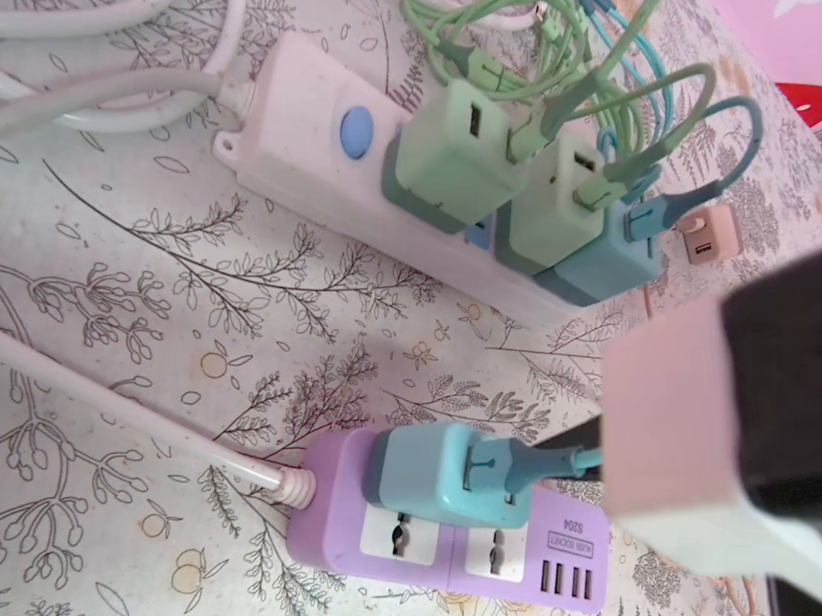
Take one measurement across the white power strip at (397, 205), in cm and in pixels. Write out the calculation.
Physical span ~ 16.9 cm
Edge pixels: (254, 94), (550, 325)
Span in pixels = sqrt((550 - 254)**2 + (325 - 94)**2) = 375 px
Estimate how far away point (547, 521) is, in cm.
23.7
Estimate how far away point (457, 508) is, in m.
0.15
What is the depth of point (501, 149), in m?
0.18
